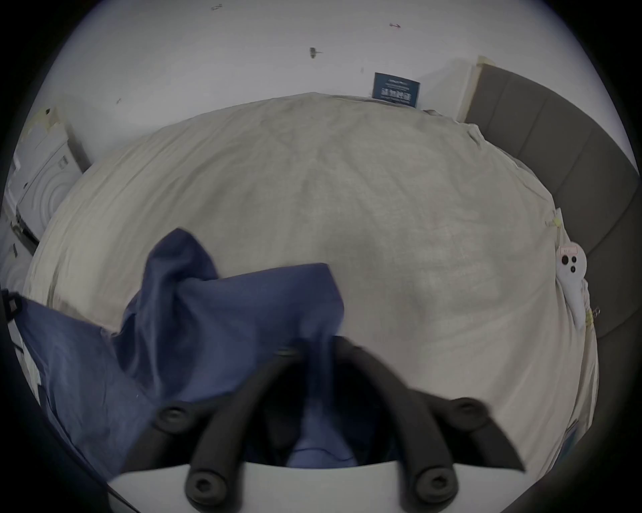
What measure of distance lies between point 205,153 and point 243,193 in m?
0.170

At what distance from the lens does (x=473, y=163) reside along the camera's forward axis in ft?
0.811

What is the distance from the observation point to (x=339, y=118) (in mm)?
326

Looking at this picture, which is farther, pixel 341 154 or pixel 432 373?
pixel 341 154

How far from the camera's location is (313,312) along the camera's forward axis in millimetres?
124

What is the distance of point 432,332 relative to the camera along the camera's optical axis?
0.114 metres

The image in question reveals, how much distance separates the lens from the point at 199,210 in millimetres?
176

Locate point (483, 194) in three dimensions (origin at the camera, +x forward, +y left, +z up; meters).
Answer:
(0.198, -0.231, 0.090)

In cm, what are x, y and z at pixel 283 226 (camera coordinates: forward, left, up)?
(16.2, 3.3, 2.6)

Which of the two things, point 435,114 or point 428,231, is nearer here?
point 428,231

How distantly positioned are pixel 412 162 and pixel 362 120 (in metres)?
0.188

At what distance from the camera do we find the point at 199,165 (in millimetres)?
231

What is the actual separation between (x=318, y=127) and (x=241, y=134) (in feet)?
0.476

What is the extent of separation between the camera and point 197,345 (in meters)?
0.108

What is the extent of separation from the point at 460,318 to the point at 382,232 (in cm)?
9.7

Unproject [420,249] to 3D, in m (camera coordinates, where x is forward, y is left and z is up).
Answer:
(0.150, -0.085, 0.007)

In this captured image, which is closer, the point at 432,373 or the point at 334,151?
the point at 432,373

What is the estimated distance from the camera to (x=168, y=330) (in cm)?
10.5

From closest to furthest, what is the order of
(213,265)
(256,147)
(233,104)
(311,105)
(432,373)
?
(432,373) → (213,265) → (256,147) → (311,105) → (233,104)

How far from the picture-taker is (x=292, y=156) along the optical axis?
22.7 cm

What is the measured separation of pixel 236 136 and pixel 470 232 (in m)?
0.392

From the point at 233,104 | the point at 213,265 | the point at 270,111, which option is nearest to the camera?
the point at 213,265

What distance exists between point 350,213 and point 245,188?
11.9 cm
